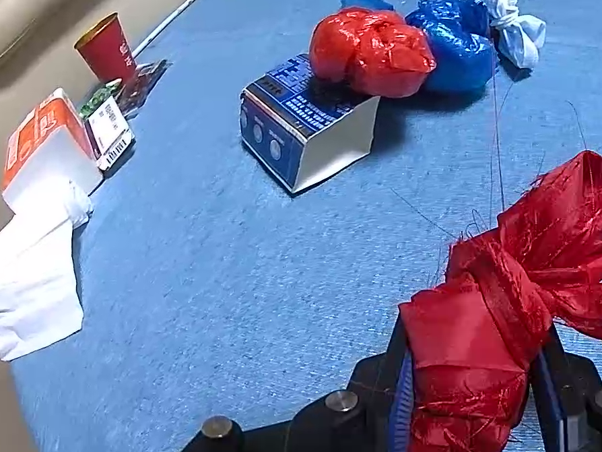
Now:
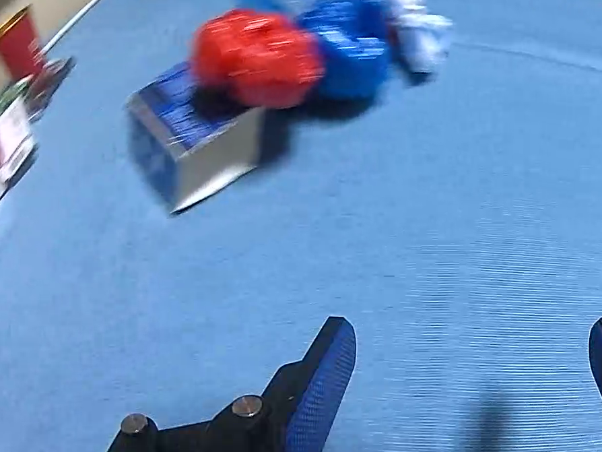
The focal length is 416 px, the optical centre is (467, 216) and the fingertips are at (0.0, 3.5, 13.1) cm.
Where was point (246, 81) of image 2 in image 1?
[367, 72]
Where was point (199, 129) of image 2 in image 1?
[318, 116]
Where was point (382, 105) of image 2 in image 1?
[487, 98]
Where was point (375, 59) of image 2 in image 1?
[483, 54]
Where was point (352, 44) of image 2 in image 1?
[459, 40]
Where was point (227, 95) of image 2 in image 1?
[346, 85]
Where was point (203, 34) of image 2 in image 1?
[323, 28]
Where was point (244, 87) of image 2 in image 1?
[364, 78]
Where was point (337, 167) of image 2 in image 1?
[448, 154]
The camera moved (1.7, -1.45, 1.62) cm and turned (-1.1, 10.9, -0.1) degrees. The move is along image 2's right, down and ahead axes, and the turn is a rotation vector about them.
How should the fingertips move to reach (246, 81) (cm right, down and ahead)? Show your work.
Match in image 1: (367, 72)
Lens distortion: too large to triangulate
Depth: about 17.2 cm
Right of the camera: about -10.6 cm
Down from the camera: about -6.5 cm
From the fingertips = (right, down, depth) - fingertips = (-10.6, -6.5, 17.2) - (0.0, 3.5, 13.1) = (-10.6, -10.0, 4.1) cm
Between the fingers? no
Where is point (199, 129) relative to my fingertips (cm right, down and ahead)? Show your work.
Match in image 1: (318, 116)
Lens distortion: too large to triangulate
Depth: about 18.3 cm
Right of the camera: about -14.2 cm
Down from the camera: about -4.6 cm
From the fingertips = (right, down, depth) - fingertips = (-14.2, -4.6, 18.3) - (0.0, 3.5, 13.1) = (-14.2, -8.1, 5.2) cm
Between the fingers? no
